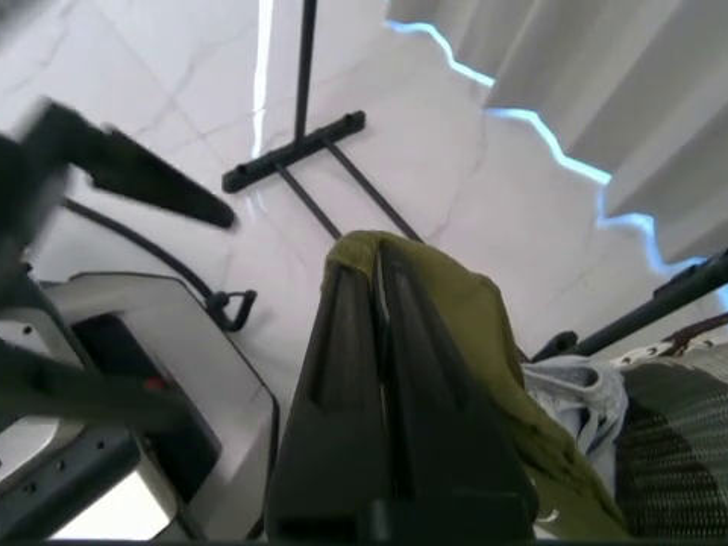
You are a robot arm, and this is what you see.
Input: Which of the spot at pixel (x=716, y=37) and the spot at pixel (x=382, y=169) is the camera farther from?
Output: spot at pixel (x=382, y=169)
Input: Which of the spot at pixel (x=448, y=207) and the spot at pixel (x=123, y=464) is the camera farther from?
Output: spot at pixel (x=448, y=207)
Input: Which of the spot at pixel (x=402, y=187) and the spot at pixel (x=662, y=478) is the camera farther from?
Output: spot at pixel (x=402, y=187)
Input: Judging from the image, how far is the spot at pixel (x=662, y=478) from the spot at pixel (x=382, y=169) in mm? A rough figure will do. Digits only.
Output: 837
